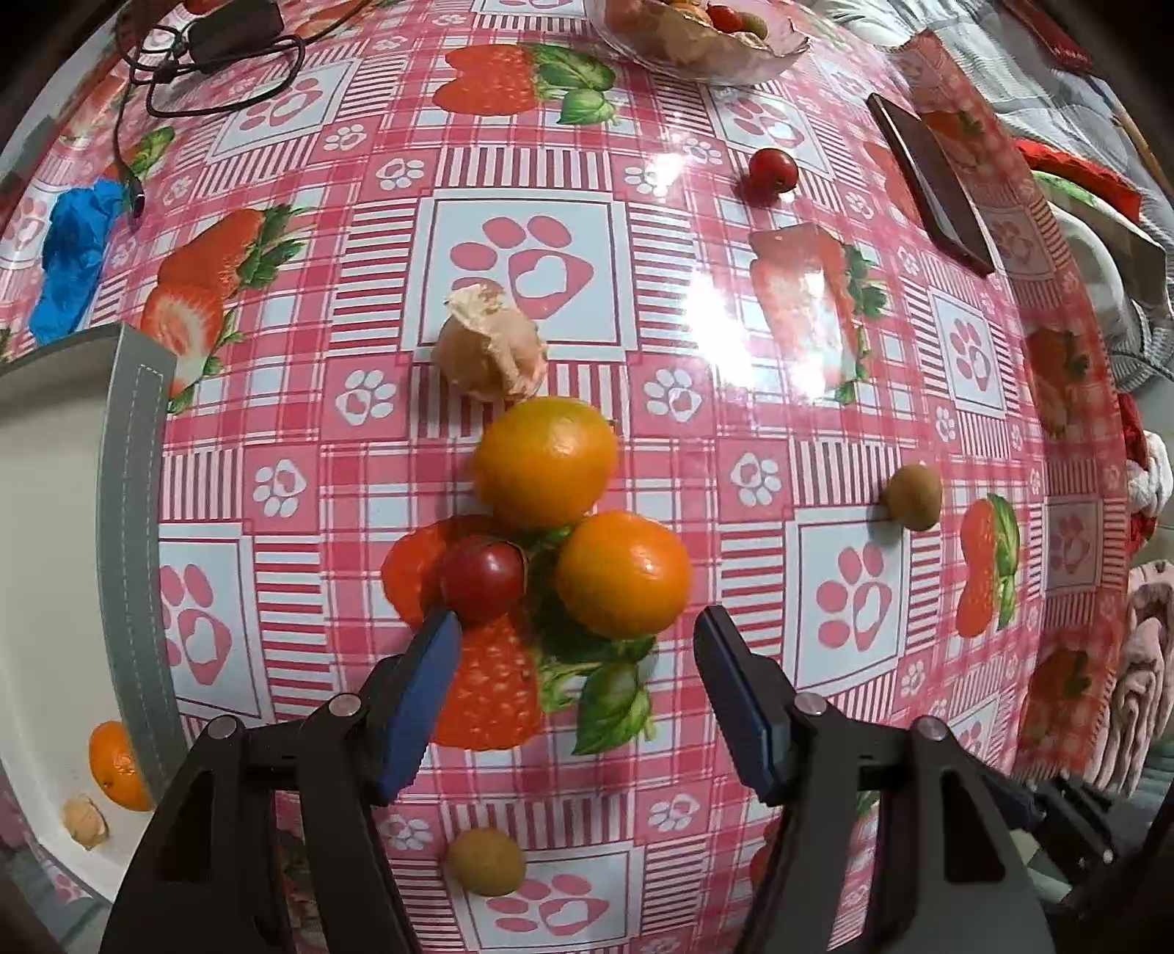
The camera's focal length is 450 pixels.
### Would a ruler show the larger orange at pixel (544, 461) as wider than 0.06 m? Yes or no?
no

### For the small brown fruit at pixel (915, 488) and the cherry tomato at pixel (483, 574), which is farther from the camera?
the small brown fruit

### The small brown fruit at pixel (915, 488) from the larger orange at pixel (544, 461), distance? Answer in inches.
5.5 in

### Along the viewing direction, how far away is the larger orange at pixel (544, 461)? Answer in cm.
10.5 cm

